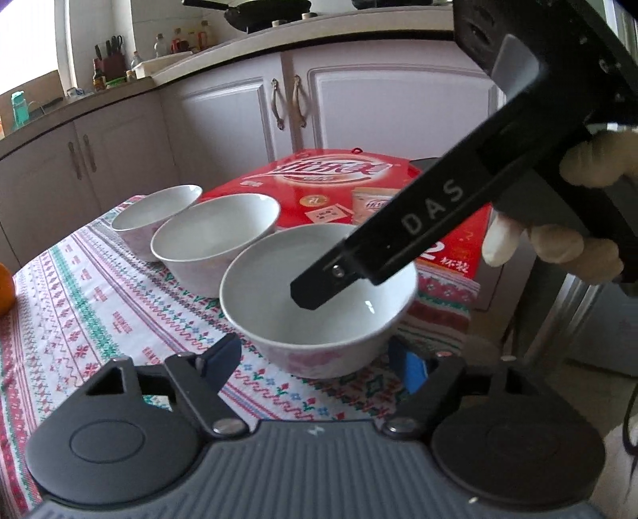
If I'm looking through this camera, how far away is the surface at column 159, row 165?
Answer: approximately 102.6 centimeters
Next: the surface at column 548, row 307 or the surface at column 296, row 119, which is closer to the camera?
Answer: the surface at column 548, row 307
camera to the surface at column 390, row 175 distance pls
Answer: approximately 45.4 centimeters
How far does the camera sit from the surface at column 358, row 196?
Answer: approximately 39.6 centimeters
